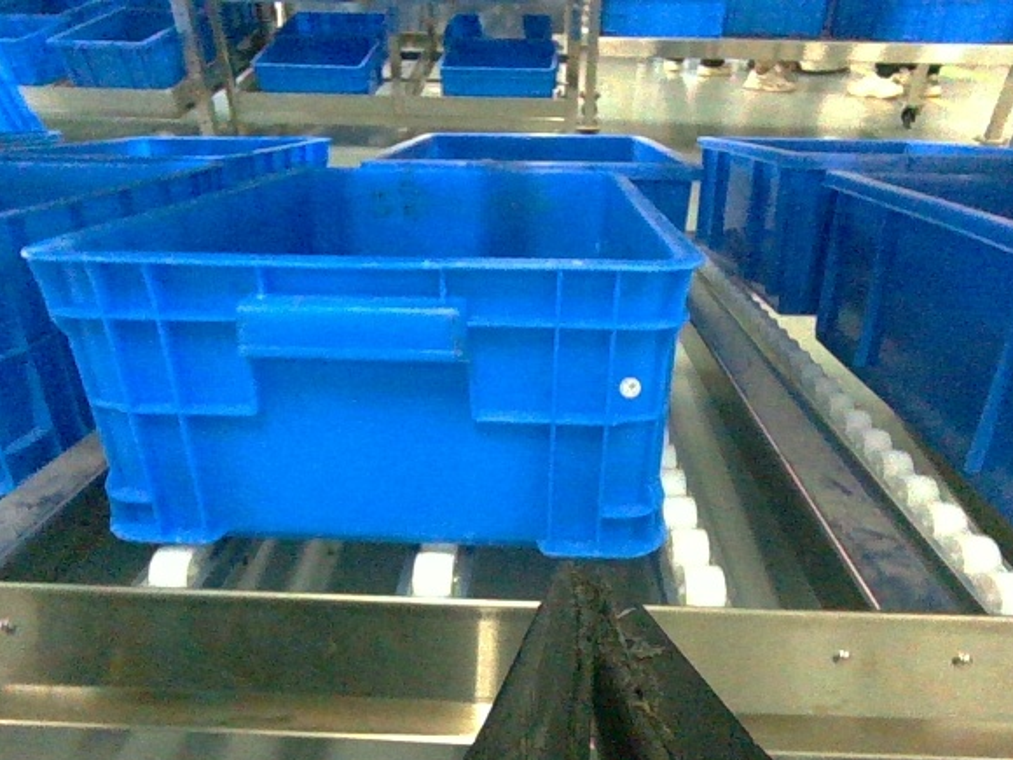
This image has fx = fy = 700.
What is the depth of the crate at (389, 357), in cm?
34.5
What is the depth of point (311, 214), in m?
0.706
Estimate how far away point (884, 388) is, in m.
0.618
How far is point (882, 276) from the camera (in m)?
0.606
